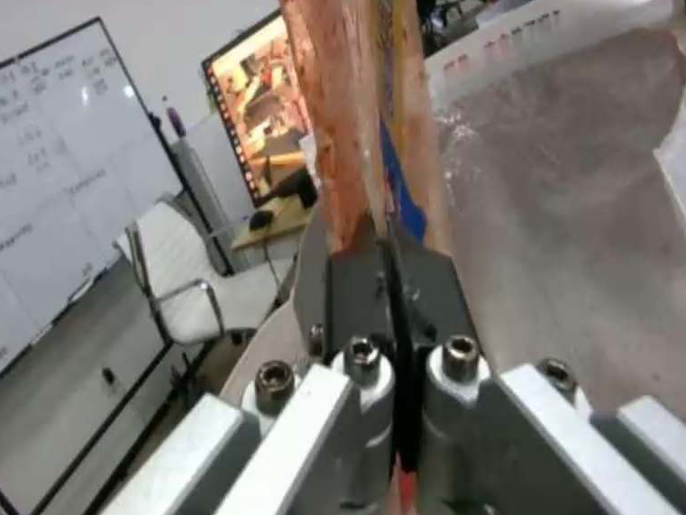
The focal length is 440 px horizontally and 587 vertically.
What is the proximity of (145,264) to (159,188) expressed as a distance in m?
0.824

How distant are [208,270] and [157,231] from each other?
1.026 ft

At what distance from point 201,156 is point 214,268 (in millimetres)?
777

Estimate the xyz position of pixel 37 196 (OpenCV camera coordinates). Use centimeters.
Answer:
(-160.9, -24.3, 226.8)

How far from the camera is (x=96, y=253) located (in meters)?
2.474

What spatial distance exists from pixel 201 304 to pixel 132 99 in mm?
1346

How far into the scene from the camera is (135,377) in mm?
2762

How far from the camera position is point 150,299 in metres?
2.108

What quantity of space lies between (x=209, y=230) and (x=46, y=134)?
3.578 feet

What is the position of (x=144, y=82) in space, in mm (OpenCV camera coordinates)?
(-1350, -894, 2935)

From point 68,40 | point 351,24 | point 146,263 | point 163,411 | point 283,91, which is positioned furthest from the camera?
point 163,411

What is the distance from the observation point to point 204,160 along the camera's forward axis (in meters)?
3.049

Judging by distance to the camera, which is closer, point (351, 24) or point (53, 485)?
point (351, 24)

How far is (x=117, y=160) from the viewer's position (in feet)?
8.678

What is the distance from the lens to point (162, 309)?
2094 millimetres

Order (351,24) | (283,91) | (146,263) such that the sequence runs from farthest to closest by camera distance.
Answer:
(146,263), (283,91), (351,24)

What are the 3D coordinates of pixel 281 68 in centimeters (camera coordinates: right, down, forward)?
(-17.9, -41.3, 126.5)

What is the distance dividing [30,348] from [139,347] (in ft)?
2.271

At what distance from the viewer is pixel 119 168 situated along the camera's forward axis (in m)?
2.648

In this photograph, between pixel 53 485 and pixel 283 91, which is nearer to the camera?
pixel 283 91

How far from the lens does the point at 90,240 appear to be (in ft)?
8.084

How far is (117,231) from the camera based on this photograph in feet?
8.507

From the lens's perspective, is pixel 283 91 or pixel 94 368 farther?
pixel 94 368
